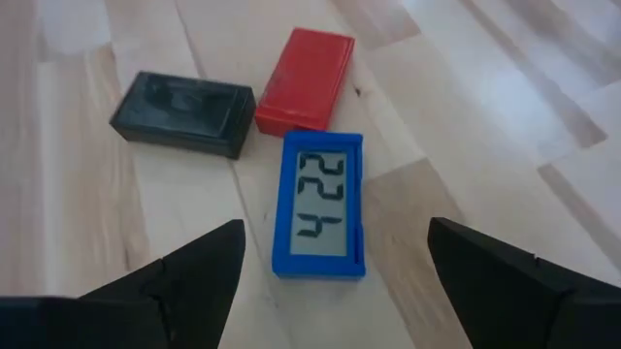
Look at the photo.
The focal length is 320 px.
Right or left: which way to slide the gripper toward the red block at x=306, y=79?
Answer:
left
Right or left: which way to slide the gripper toward the black block at x=182, y=112?
Answer:
left
If the hand keeps moving straight where it points, how far until the fingertips are level with the blue clock? No need to be exact.
Answer:
23 mm
How far left/right must the TCP travel to sit in line with the blue clock? No need to be exact.
Answer:
left: 7 mm
Tell me the along-axis distance from the gripper's tips to the red block at x=306, y=79. No need to be exact.
Answer:
69 mm
